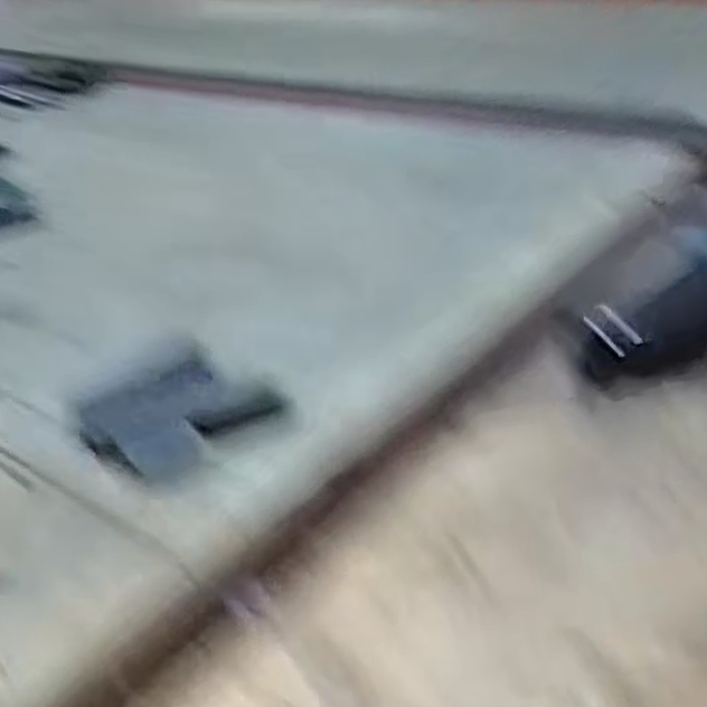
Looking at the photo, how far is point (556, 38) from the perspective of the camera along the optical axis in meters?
1.123

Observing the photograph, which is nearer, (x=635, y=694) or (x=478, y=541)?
(x=635, y=694)

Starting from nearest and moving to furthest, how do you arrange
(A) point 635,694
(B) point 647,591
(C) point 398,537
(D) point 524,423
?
1. (A) point 635,694
2. (B) point 647,591
3. (C) point 398,537
4. (D) point 524,423

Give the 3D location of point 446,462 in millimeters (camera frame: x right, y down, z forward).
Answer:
(31, 36, 293)

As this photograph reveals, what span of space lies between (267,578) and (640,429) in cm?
13.9

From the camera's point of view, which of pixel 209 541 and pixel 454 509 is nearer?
pixel 209 541

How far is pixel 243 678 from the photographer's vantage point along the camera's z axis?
228 mm

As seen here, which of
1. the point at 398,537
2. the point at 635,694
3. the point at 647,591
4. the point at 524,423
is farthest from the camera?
the point at 524,423

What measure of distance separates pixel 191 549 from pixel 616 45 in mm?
1064

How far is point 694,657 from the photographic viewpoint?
0.226m

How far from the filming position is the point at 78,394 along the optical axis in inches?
12.06

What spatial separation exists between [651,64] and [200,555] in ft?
3.330

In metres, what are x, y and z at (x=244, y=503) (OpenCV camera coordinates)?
(-0.033, 0.045, 0.261)

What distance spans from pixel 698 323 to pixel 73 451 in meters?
0.242

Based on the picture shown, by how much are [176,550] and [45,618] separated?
38 millimetres

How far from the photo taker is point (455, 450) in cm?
29.8

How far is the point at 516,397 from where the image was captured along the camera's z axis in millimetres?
319

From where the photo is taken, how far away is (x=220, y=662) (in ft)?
0.760

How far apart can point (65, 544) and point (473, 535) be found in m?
0.120

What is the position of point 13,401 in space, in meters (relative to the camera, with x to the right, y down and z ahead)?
(-0.125, 0.017, 0.311)

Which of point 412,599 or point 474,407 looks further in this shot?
point 474,407

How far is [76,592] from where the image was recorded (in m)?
0.233

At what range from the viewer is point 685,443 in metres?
0.293
